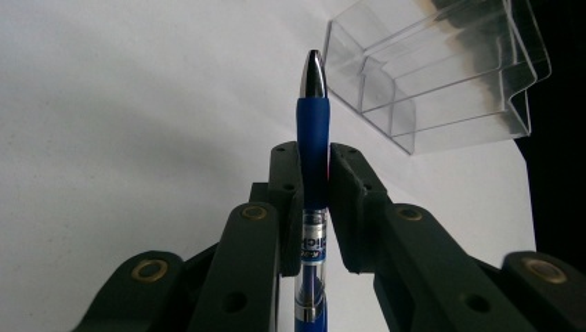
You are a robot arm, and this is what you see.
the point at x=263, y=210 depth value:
7.4 centimetres.
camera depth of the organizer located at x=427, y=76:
18.0 centimetres.
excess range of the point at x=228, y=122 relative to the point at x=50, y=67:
4.4 centimetres.
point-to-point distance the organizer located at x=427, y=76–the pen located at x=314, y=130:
11.6 centimetres.
